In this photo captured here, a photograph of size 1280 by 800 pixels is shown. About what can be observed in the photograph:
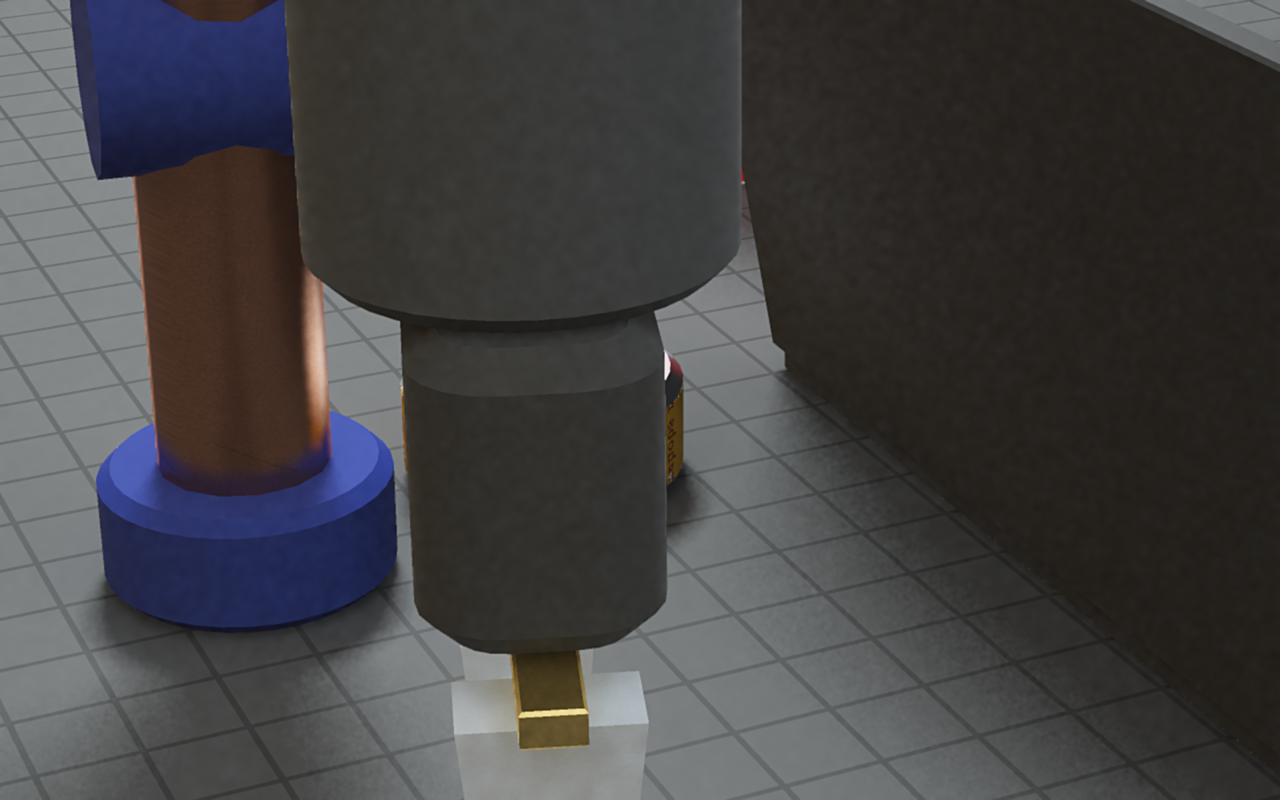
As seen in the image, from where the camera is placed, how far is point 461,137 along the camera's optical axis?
375 millimetres

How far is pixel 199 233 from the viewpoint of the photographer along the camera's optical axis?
0.738m

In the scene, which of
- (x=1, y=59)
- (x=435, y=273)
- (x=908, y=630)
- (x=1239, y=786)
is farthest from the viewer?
(x=1, y=59)

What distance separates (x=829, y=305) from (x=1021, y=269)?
14.2 centimetres

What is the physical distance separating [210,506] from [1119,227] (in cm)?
25.7

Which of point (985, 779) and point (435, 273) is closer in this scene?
point (435, 273)

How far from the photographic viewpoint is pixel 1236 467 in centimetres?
66.5

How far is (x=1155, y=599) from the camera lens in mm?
731

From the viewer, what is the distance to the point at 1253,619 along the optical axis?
685 mm

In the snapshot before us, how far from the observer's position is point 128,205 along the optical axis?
1071 millimetres

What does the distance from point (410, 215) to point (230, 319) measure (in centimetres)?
37.5

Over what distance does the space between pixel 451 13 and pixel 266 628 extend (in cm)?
42.6

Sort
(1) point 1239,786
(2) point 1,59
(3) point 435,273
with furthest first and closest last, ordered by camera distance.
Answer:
(2) point 1,59, (1) point 1239,786, (3) point 435,273

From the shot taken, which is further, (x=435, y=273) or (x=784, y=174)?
(x=784, y=174)

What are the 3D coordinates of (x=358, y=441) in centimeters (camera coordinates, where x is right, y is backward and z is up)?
(-8.0, -80.1, -1.2)

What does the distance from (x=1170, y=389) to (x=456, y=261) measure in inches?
13.28

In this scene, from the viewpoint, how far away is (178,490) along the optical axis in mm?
773

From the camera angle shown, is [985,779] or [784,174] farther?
[784,174]

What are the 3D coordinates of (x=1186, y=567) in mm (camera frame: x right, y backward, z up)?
(137, -708, -42)

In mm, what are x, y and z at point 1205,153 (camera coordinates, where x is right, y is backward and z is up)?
(126, -627, 55)

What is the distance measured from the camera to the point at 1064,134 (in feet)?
2.252

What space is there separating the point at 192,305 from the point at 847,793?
0.215 meters

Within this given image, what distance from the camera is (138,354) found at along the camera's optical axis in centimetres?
94.4
